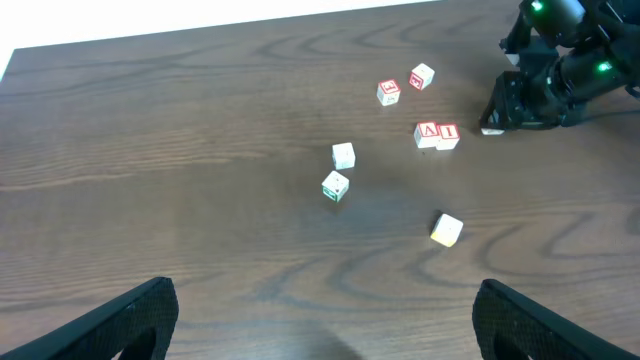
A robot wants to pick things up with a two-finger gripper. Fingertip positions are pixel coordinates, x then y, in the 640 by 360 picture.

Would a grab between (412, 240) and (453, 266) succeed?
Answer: No

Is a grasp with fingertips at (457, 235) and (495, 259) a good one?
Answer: No

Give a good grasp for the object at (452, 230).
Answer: [[427, 224], [461, 241]]

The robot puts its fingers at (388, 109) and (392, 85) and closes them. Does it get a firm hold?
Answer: Yes

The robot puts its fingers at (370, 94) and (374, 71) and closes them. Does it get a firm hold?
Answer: No

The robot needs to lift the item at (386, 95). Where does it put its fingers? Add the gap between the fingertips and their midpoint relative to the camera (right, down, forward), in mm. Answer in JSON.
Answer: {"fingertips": [[374, 87], [400, 106]], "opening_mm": 63, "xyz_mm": [116, -150, 585]}

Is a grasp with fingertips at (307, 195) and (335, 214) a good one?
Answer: No

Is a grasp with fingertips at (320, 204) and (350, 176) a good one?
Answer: Yes

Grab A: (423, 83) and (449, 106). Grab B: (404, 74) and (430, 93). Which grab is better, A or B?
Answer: B

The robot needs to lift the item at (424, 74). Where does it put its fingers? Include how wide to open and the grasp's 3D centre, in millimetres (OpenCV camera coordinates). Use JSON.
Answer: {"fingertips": [[407, 71], [433, 92]], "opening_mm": 67, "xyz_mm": [181, -183, 601]}

